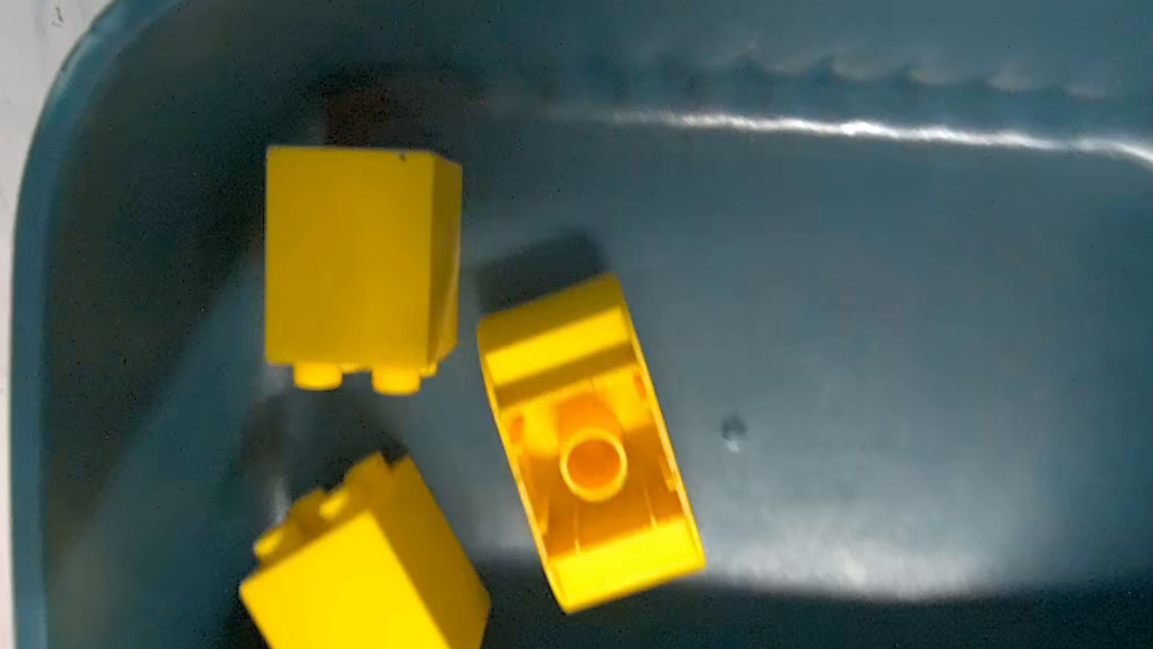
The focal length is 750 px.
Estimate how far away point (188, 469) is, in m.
0.153
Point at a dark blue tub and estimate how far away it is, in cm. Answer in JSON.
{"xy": [1124, 262], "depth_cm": 16.3}
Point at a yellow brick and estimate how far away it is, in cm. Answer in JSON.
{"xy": [364, 593], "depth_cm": 14.9}
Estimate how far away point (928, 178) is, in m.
0.164
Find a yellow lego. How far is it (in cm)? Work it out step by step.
Position in the image: (565, 374)
Opposite edges: (512, 468), (662, 420)
Apparent size = sqrt((662 - 512)^2 + (468 - 420)^2) = 157 px
Real size: about 3.2 cm
Depth = focal length * real size / apparent size = 750 * 3.2 / 157 = 15.3 cm
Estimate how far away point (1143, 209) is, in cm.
16.2
